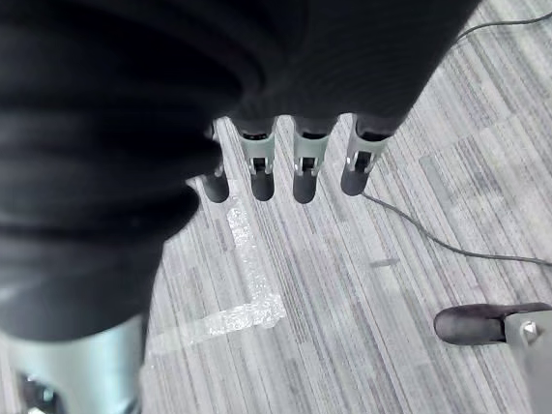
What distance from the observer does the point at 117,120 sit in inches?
2.70

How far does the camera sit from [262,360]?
28.64 inches

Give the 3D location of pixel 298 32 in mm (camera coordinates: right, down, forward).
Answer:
(5, -43, 79)

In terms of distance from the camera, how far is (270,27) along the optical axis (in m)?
0.074

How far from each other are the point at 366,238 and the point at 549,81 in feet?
1.549

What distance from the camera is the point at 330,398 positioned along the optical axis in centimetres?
65.5

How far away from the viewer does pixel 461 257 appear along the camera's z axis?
1.902 feet

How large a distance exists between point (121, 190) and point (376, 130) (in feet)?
0.331

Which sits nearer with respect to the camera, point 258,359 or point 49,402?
point 49,402

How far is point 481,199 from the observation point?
24.30 inches

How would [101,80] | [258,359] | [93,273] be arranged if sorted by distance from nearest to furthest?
[101,80] < [93,273] < [258,359]

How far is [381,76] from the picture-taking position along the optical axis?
0.101m

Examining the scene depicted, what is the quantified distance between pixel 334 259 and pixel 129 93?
0.640 meters

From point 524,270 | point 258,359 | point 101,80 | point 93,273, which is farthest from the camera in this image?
point 258,359

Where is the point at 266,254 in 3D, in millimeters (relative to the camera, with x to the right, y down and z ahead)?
(-24, 119, 747)

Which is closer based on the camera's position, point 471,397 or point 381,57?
point 381,57

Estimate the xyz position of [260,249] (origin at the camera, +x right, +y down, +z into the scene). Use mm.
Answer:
(-38, 106, 755)

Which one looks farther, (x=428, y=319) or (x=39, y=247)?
(x=428, y=319)

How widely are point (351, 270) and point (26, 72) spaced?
0.651 m

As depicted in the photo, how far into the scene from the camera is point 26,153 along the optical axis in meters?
0.067

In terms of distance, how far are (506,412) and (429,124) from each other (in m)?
0.577

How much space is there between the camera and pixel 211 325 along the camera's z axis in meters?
0.799
